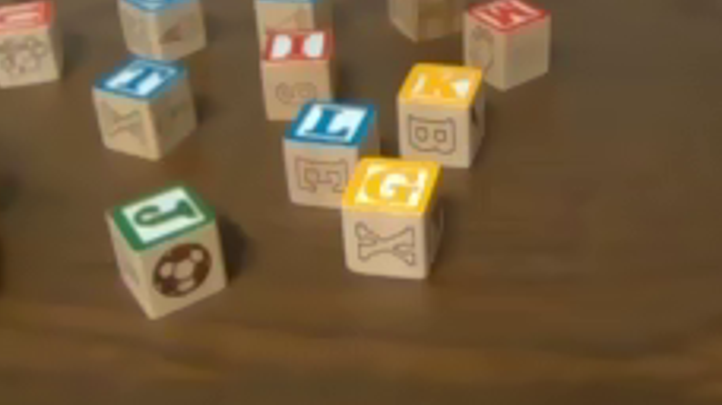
What's the pale block near (159,226)'s width in centimetres?

3.6 cm

Depth to the yellow block near (394,188), please. I need it in centimetres.

35.7 cm

